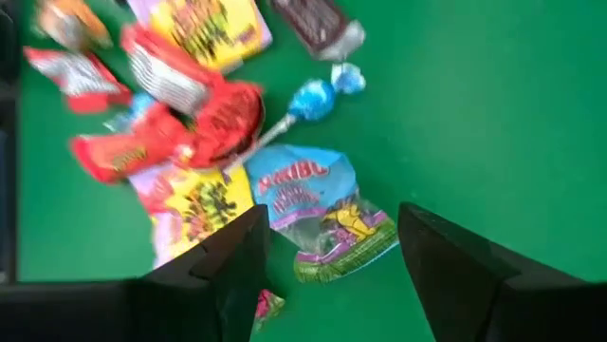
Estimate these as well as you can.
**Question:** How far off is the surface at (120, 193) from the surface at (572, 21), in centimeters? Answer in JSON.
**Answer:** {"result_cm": 28.2}

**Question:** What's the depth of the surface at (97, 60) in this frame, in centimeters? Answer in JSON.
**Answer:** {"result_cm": 21.1}

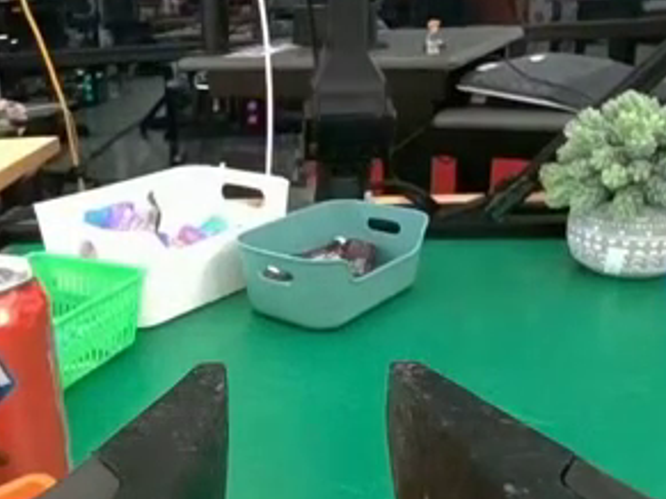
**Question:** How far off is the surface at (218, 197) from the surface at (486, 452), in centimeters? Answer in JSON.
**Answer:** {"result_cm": 64.8}

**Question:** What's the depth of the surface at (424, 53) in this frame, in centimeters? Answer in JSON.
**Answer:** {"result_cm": 111.0}

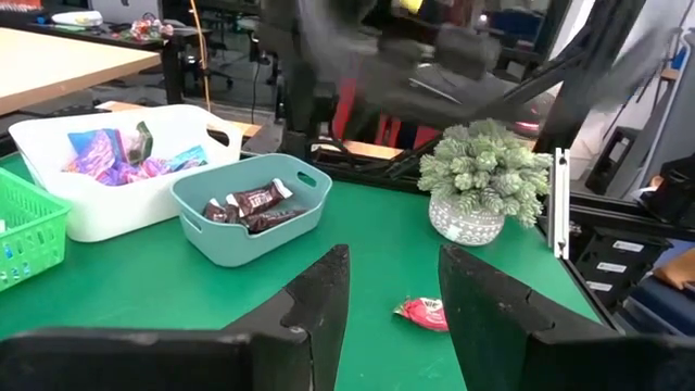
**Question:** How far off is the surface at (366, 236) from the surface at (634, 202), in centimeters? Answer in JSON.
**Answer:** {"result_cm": 49.6}

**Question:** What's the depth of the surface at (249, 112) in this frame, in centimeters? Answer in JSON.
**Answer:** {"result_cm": 295.7}

